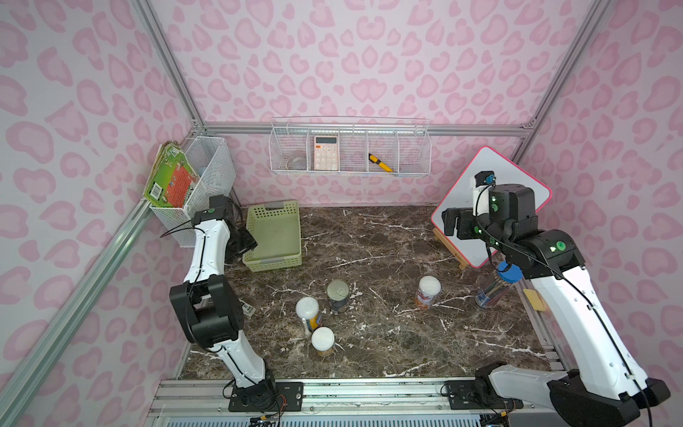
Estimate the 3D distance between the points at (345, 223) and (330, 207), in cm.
12.9
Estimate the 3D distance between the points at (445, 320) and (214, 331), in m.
0.70
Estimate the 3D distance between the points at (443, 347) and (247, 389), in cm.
57.4
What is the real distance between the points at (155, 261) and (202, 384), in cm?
38.8
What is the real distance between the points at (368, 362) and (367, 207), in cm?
66.0
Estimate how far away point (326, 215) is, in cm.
120.4
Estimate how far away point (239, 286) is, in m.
0.98
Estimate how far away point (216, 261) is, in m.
0.52
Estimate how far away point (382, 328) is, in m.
0.88
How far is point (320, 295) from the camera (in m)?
0.95
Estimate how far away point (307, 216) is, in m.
1.20
